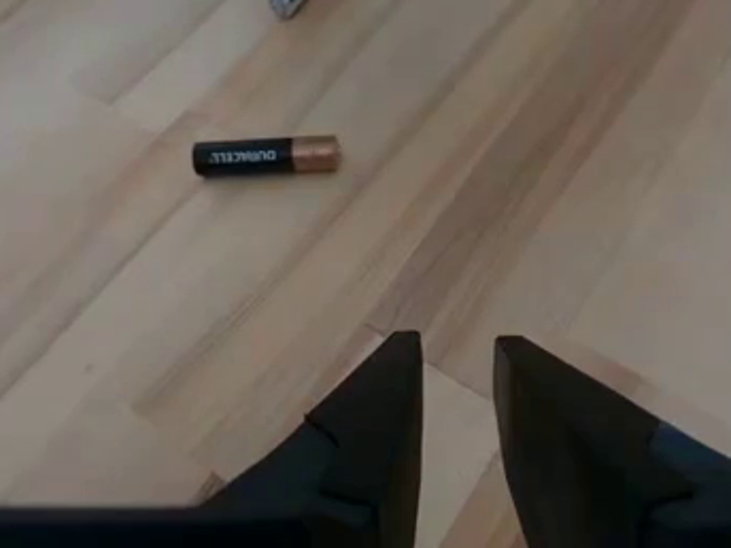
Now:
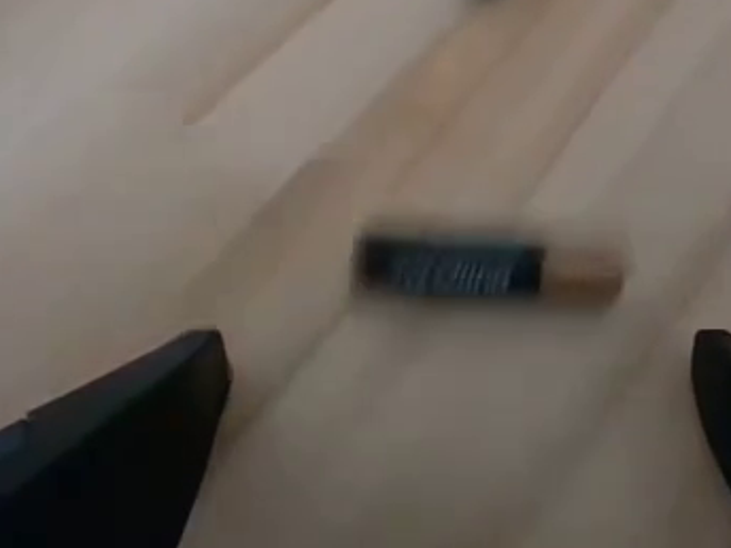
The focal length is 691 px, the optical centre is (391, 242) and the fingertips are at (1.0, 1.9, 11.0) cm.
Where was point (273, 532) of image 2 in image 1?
[136, 311]
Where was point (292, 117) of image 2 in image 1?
[170, 95]
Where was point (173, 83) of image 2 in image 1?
[103, 85]
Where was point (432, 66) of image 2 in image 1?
[251, 58]
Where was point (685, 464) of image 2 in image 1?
[363, 260]
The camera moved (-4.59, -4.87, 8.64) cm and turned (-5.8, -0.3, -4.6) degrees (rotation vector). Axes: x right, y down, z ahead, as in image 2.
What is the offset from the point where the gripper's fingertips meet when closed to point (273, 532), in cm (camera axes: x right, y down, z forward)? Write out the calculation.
Same point in image 1: (136, 311)
Lens distortion: small
With the camera's turn undone = (136, 311) rotated by (5.8, 0.3, 4.6) degrees = (139, 220)
Parallax in y = 220 - 532 = -312 px
Pixels from centre = 220 - 242 = -22 px
Depth = (focal length * move down - pixels from centre * move ahead) / parallax = (691 * (-4.87) - (-22) * 8.64) / (-312) = (-3365.17 - (-190.08)) / (-312) = -3175.09 / (-312) = 10.2 cm
Right of the camera = (x - centre x) * depth / focal length = (273 - 391) * 10.2 / 691 = -1.7 cm
Down from the camera = (y - centre y) * depth / focal length = (532 - 242) * 10.2 / 691 = 4.3 cm
Offset = (right, down, depth) - fingertips = (-1.7, 4.3, 10.2) - (1.0, 1.9, 11.0) = (-2.7, 2.4, -0.8) cm
Would the fingertips close on that exact spot? no
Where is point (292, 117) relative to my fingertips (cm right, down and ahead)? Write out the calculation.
Same point in image 1: (170, 95)
Lens distortion: small
With the camera's turn undone = (170, 95) rotated by (5.8, 0.3, 4.6) degrees = (183, 3)
Parallax in y = 3 - 117 = -114 px
Pixels from centre = 3 - 242 = -239 px
Depth = (focal length * move down - pixels from centre * move ahead) / parallax = (691 * (-4.87) - (-239) * 8.64) / (-114) = (-3365.17 - (-2064.96)) / (-114) = -1300.21 / (-114) = 11.4 cm
Right of the camera = (x - centre x) * depth / focal length = (292 - 391) * 11.4 / 691 = -1.6 cm
Down from the camera = (y - centre y) * depth / focal length = (117 - 242) * 11.4 / 691 = -2.1 cm
Offset = (right, down, depth) - fingertips = (-1.6, -2.1, 11.4) - (1.0, 1.9, 11.0) = (-2.6, -4.0, 0.4) cm
Would the fingertips close on that exact spot? no
